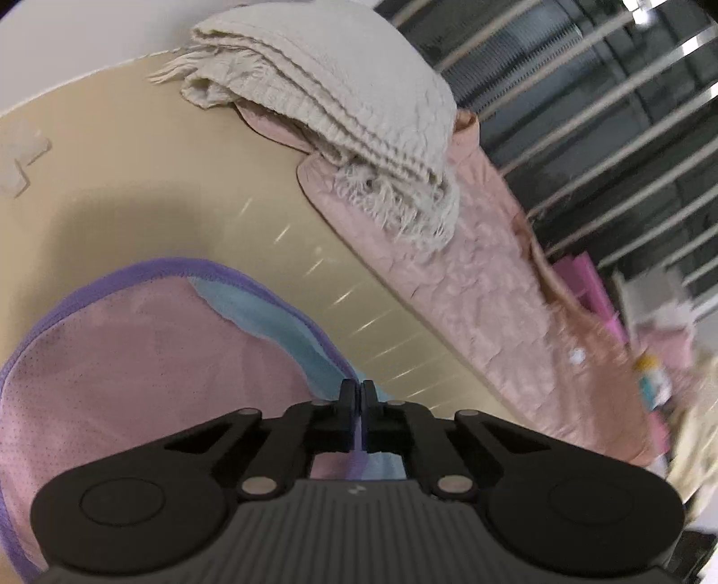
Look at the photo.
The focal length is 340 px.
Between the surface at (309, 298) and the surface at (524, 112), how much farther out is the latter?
It's 393 millimetres deeper.
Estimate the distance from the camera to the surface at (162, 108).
Close to 201 millimetres.
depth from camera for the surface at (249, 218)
Its depth is about 216 millimetres.
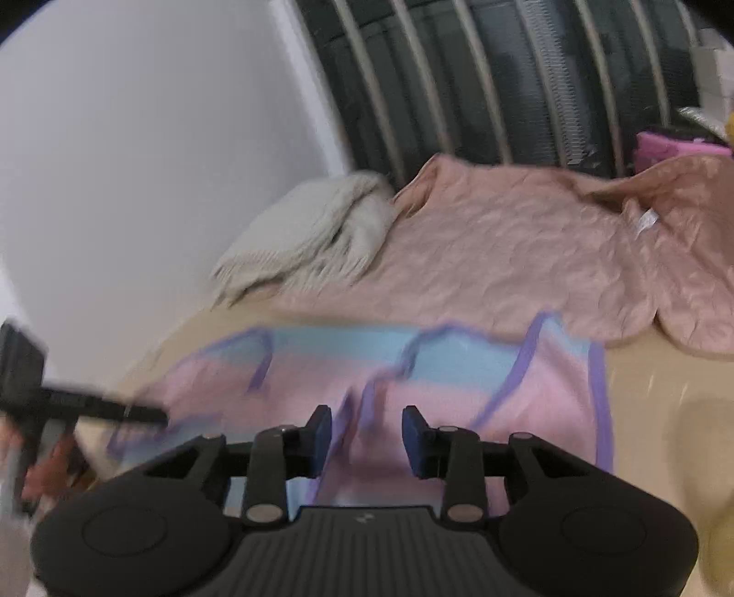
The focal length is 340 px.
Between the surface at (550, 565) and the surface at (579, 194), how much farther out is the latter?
It's 466 millimetres deeper.
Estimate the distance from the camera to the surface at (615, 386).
Close to 189 millimetres.
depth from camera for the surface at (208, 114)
Its depth is about 581 millimetres.
